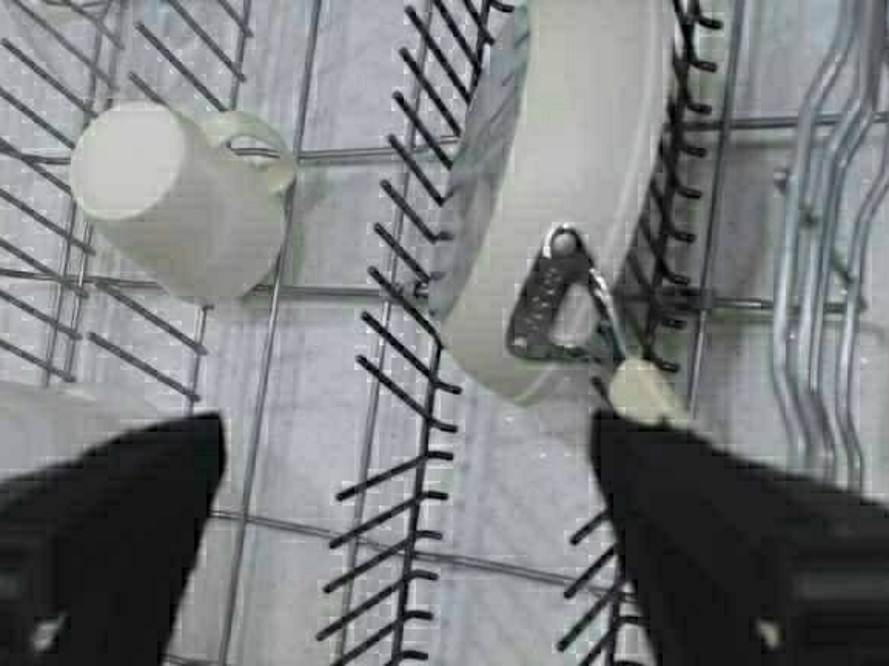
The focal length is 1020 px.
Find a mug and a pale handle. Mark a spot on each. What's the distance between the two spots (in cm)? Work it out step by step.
Mug: pixel (194, 215), depth ≈ 45.9 cm
Pale handle: pixel (233, 124), depth ≈ 49.5 cm
Offset in the image plane ≈ 5.2 cm
Depth offset = 49.5 − 45.9 = 3.6 cm
Total distance = √(offset in the image plane² + depth offset²) = √(5.2² + 3.6²) = 6.3 cm
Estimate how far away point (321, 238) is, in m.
0.538
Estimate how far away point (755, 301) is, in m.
0.412
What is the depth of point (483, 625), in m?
0.466
